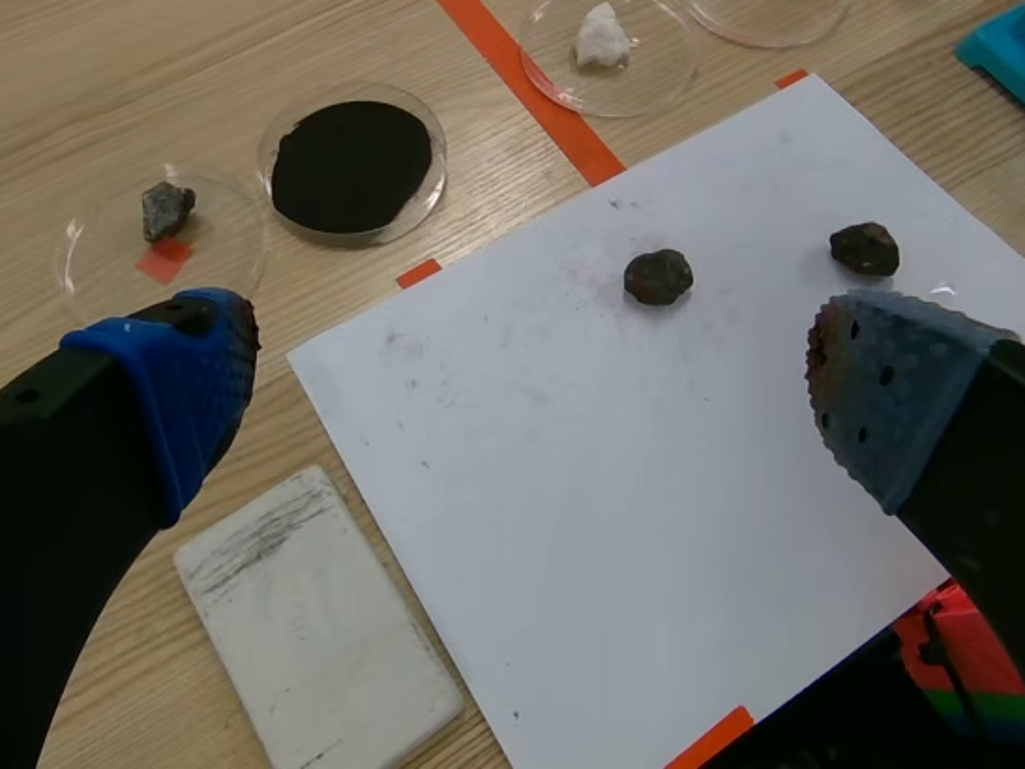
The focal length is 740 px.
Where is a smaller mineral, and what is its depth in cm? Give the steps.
Position in the image: (658, 276)
Edge pixels: (624, 277), (692, 277)
Apparent size = 692 - 624 = 68 px
Physical size: about 2.8 cm
Distance = focal length * physical size / apparent size = 740 * 2.8 / 68 = 30.5 cm
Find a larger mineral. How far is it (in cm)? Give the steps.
Position in the image: (167, 205)
Edge pixels: (169, 184), (169, 235)
Apparent size = 235 - 184 = 51 px
Physical size: about 2.2 cm
Distance = focal length * physical size / apparent size = 740 * 2.2 / 51 = 31.9 cm
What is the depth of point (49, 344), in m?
0.314
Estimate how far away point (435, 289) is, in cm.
32.3
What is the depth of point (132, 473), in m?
0.090
